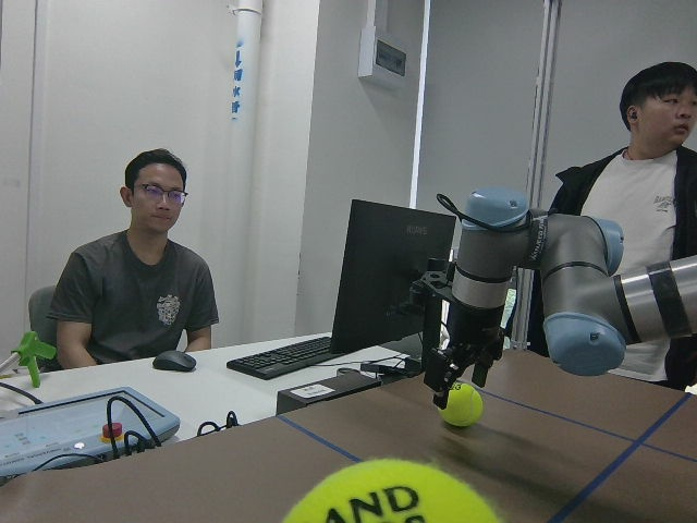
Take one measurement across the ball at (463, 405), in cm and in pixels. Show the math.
Real size ≈ 6.3 cm
Opposite edges: (453, 425), (473, 388)
Size in pixels = √((473 − 453)² + (425 − 388)²) = 42 px
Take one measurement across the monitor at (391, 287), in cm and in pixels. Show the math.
Real size ≈ 31.4 cm
Opposite edges: (382, 344), (404, 208)
Size in pixels = √((404 − 382)² + (344 − 208)²) = 138 px
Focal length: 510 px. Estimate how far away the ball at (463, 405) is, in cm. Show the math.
Distance from the camera = focal length × real size / size in pixels = 510 × 6.3 / 42 = 76.5 cm
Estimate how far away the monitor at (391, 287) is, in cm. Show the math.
Distance from the camera = focal length × real size / size in pixels = 510 × 31.4 / 138 = 116.0 cm
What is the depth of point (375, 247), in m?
1.057
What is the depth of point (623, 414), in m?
0.903
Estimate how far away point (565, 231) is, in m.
0.617
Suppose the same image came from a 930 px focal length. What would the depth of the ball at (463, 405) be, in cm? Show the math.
Distance from the camera = focal length × real size / size in pixels = 930 × 6.3 / 42 = 139.5 cm
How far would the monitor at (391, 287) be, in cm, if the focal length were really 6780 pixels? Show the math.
Distance from the camera = focal length × real size / size in pixels = 6780 × 31.4 / 138 = 1542.7 cm
